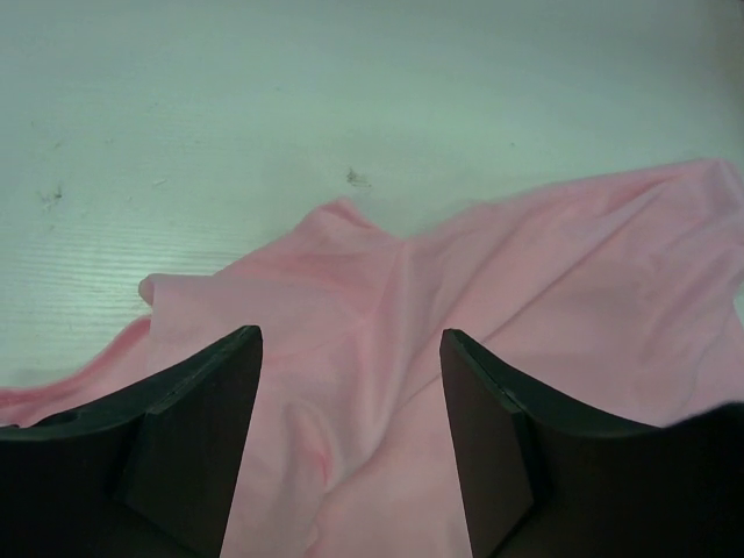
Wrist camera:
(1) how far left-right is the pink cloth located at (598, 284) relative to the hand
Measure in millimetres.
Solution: 189 millimeters right
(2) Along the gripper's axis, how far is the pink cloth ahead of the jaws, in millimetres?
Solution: Around 150 millimeters
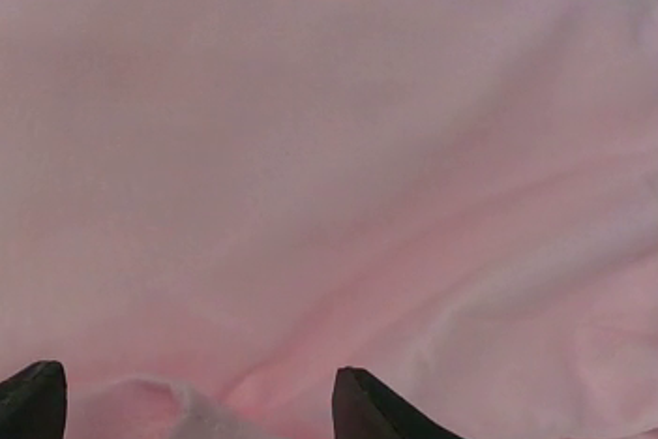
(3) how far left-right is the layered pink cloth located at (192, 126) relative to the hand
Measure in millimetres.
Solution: 5 millimeters left
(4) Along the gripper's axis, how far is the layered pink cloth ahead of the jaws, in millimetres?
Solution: Around 91 millimeters
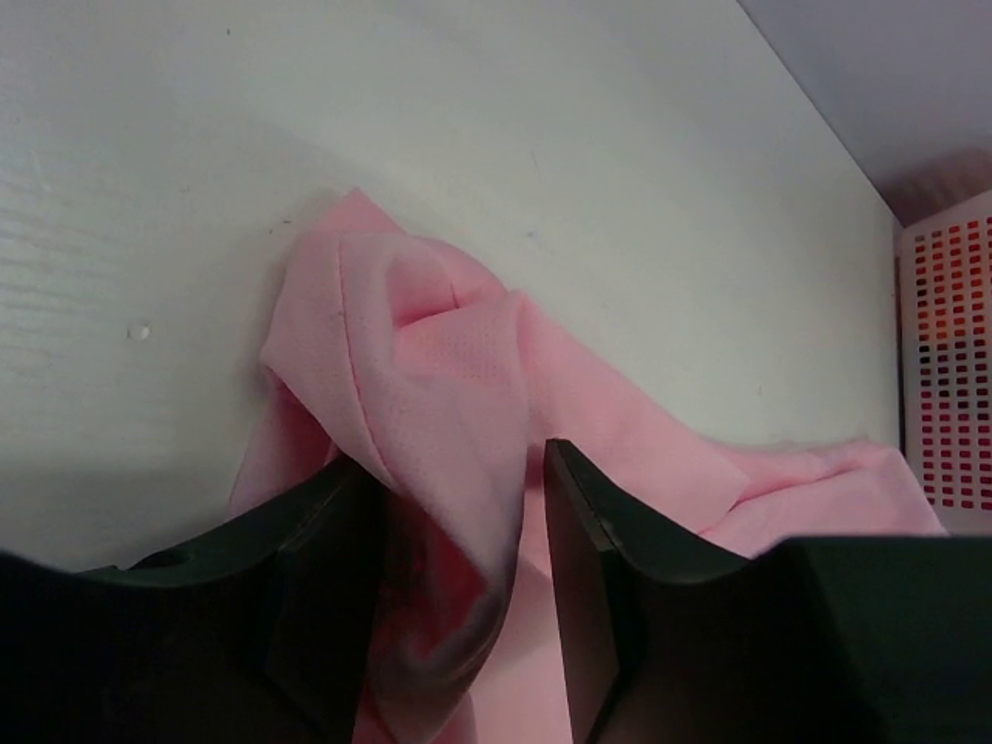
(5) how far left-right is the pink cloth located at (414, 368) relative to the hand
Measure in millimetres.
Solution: 12 millimeters left
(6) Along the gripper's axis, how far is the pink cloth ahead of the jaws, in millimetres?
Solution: Around 9 millimeters
